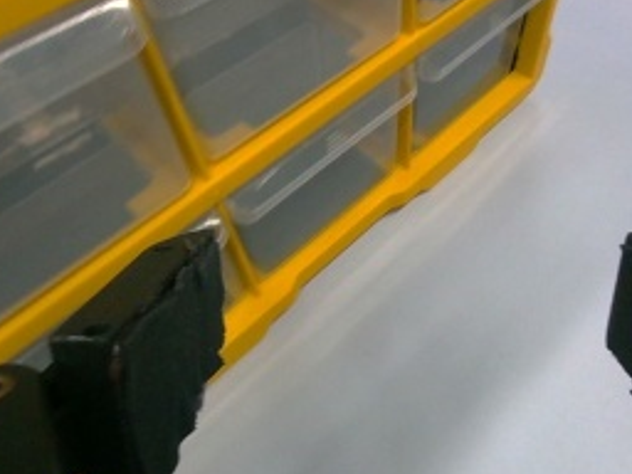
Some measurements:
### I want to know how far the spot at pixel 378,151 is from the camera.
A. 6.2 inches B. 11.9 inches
B. 11.9 inches

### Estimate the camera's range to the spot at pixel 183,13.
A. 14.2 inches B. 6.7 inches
B. 6.7 inches

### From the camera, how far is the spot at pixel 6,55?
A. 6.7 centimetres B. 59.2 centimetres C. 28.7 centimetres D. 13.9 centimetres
D. 13.9 centimetres

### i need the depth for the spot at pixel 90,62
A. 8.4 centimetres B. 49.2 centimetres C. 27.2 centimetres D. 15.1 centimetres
D. 15.1 centimetres

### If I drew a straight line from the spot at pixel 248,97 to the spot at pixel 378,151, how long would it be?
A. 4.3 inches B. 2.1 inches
A. 4.3 inches

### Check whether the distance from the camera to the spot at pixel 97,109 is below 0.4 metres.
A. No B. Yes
B. Yes

